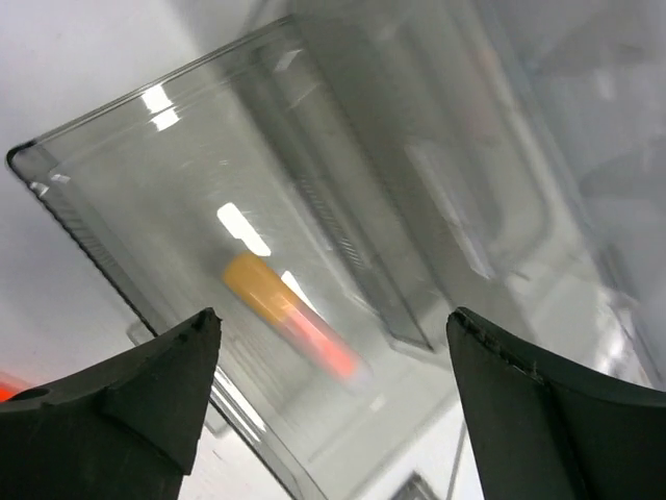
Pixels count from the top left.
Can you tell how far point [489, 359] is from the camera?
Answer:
The distance between the lens and point [489, 359] is 10.8 cm.
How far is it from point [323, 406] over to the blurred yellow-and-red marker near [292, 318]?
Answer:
Measured point to point, point [323, 406] and the blurred yellow-and-red marker near [292, 318] are 11.5 cm apart.
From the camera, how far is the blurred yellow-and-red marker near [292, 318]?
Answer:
In camera coordinates, the blurred yellow-and-red marker near [292, 318] has a depth of 24.7 cm.
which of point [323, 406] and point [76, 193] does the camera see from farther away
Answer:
Between point [323, 406] and point [76, 193], the one lying at greater depth is point [323, 406].
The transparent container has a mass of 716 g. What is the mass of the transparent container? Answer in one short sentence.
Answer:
The transparent container has a mass of 716 g.
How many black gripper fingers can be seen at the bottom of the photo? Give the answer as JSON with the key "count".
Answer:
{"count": 2}
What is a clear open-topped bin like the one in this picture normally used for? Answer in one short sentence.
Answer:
It is normally used for storing and organizing small items.
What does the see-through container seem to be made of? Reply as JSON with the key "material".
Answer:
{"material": "clear plastic"}
